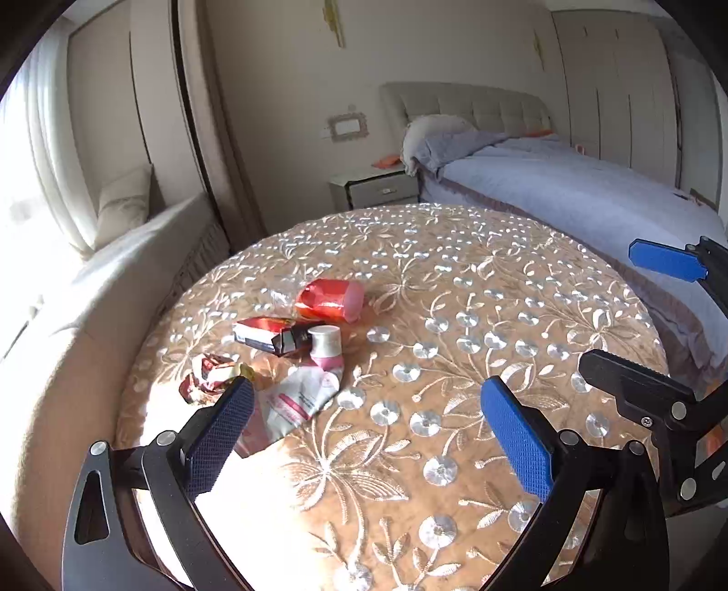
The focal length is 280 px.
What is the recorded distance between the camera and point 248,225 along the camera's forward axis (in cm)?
136.9

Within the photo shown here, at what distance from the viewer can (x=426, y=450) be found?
7.23 inches

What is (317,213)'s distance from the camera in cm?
187.8

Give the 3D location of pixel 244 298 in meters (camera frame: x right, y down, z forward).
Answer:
(-0.189, -0.010, 0.409)

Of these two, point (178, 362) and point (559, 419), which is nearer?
point (559, 419)

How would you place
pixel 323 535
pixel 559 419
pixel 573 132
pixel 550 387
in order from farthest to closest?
pixel 573 132 > pixel 550 387 > pixel 559 419 > pixel 323 535

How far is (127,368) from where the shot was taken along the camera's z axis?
0.300 metres

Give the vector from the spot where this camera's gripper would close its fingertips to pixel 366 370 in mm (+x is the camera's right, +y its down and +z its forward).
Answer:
(2, 27, 127)

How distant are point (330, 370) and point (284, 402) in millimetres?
51

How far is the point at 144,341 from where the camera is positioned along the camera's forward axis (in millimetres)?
372

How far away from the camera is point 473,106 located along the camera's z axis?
67.65 inches

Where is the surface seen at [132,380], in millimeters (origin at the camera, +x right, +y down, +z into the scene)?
(-330, 108, 283)

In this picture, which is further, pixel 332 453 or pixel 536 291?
pixel 536 291

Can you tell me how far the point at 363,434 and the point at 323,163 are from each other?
6.112ft

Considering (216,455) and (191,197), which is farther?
(191,197)

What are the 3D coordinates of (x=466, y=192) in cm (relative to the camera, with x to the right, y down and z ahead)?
(51.2, -56.7, 127.8)

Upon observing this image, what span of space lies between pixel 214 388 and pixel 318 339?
102 mm

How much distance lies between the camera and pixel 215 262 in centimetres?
99.2

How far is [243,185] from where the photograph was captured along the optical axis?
4.672 ft

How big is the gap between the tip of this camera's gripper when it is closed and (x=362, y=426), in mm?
102

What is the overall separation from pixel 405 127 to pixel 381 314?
5.894 feet

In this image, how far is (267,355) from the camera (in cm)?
29.6

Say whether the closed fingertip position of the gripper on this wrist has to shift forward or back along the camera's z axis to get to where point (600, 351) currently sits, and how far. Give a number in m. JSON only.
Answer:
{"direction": "back", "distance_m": 0.053}

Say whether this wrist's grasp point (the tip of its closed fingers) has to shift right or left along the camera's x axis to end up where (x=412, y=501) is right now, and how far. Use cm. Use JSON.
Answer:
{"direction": "right", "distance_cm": 3.2}

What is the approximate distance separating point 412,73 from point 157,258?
2071mm

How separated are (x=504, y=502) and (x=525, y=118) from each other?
2.932 metres

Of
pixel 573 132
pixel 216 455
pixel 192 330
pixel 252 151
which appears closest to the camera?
pixel 216 455
